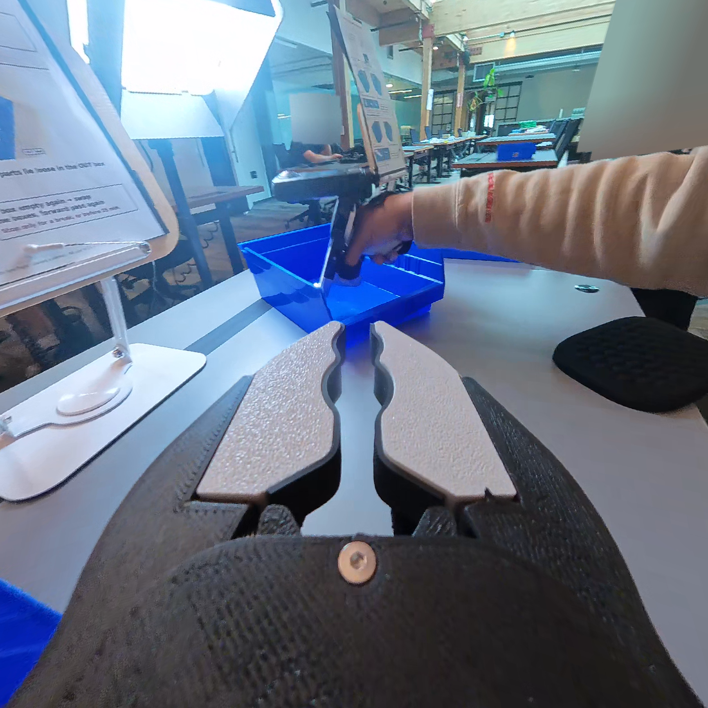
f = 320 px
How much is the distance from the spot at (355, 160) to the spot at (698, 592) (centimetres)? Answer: Roughly 321.7 centimetres in a straight line.
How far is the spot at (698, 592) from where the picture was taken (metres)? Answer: The camera is 0.192 metres from the spot at (698, 592).
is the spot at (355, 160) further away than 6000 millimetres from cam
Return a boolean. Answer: false
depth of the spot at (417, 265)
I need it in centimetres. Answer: Maybe 50.2 centimetres.
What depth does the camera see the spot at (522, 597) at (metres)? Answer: Depth: 0.047 metres.
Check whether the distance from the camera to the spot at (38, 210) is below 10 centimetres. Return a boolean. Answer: false
